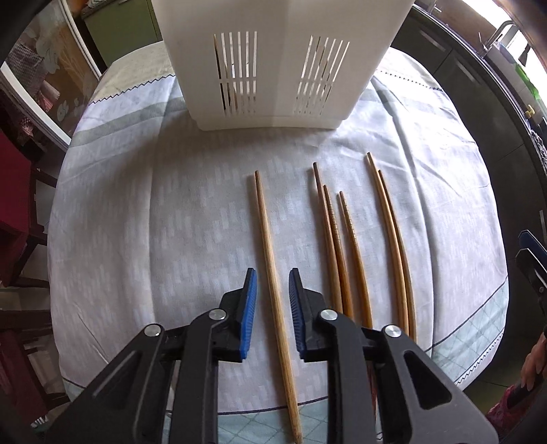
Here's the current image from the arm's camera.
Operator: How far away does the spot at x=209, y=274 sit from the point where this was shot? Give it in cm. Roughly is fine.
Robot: 14 centimetres.
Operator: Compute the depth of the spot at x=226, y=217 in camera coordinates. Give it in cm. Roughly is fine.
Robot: 15 centimetres.
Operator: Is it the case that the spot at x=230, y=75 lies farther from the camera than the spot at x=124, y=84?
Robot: Nope.
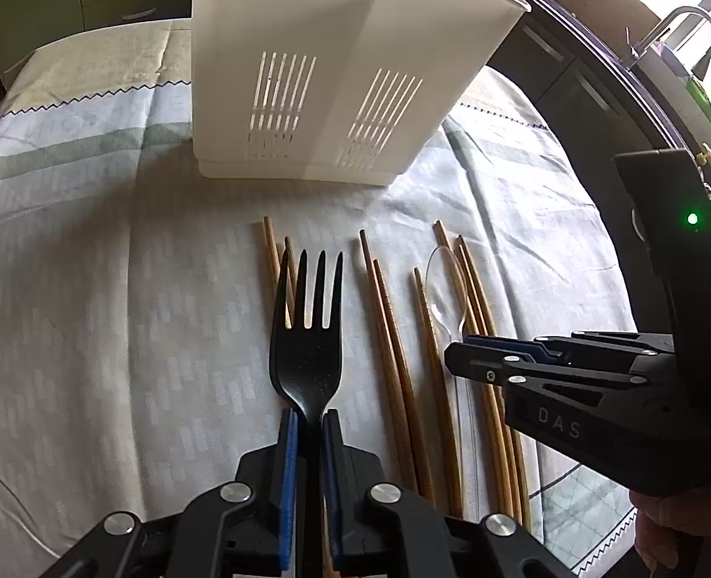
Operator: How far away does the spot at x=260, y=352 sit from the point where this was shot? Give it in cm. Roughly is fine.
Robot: 18 centimetres.
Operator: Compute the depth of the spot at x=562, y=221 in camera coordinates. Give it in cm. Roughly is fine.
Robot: 32 centimetres.
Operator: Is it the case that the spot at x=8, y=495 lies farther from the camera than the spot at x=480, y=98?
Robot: Nope.
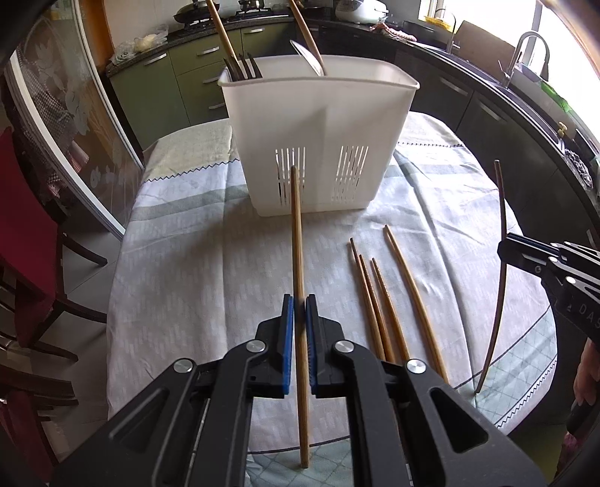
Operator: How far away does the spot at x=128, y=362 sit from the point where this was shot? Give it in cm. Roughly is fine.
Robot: 17 centimetres.
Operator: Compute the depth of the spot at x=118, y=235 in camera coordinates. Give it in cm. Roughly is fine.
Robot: 67 centimetres.
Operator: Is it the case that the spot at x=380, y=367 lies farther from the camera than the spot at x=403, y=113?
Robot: Nope.
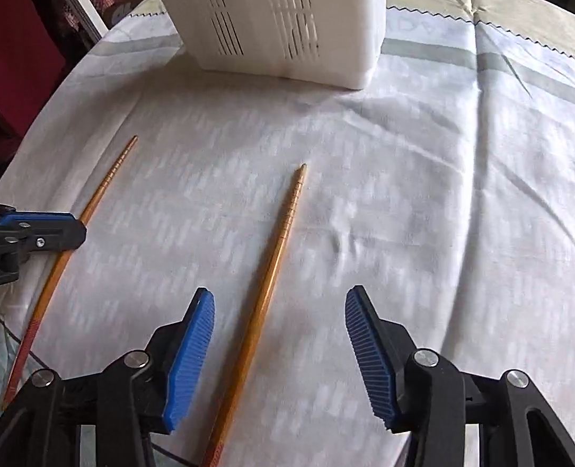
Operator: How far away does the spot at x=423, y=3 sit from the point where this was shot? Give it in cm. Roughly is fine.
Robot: 22 centimetres.
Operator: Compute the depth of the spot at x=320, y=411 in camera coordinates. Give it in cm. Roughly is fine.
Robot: 13 centimetres.
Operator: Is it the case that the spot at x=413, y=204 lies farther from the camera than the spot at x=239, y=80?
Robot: Nope.
